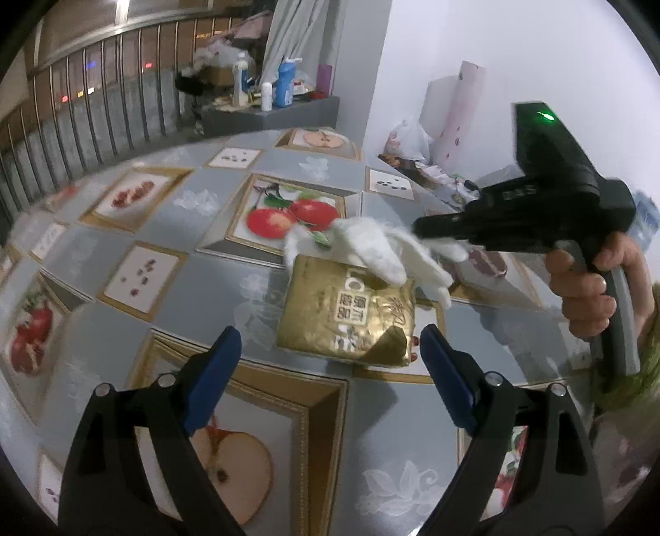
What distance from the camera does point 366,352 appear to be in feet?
0.403

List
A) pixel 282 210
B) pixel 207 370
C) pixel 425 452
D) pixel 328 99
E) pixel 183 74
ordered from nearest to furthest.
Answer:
pixel 207 370, pixel 425 452, pixel 282 210, pixel 328 99, pixel 183 74

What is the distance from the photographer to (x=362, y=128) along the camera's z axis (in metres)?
1.176

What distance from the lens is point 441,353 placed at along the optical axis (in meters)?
0.090

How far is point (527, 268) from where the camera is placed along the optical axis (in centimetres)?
23.7

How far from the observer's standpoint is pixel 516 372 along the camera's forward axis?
0.146m

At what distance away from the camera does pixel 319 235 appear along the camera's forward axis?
219 millimetres

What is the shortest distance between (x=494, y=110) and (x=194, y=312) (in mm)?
1664

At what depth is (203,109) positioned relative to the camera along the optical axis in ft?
2.559

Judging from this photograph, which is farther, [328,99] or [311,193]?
[328,99]

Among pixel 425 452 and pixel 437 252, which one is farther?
pixel 437 252

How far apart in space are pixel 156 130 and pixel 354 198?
216.4 cm

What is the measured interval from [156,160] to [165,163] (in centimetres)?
3.1

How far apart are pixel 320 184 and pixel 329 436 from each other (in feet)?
0.812

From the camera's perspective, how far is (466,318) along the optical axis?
17.9 centimetres

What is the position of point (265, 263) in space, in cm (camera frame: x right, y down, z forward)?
(-5.1, 0.1, 19.0)

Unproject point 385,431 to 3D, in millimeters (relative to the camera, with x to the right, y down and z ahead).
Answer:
(30, 96, 118)

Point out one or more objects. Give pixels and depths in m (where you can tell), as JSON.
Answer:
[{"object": "fruit-patterned tablecloth", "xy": [198, 272], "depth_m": 0.174}, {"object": "crumpled white tissue", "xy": [375, 252]}, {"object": "railing", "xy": [83, 107]}, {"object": "crumpled gold foil wrapper", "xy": [349, 316], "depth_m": 0.128}, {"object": "grey ledge", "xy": [285, 114], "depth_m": 0.786}]
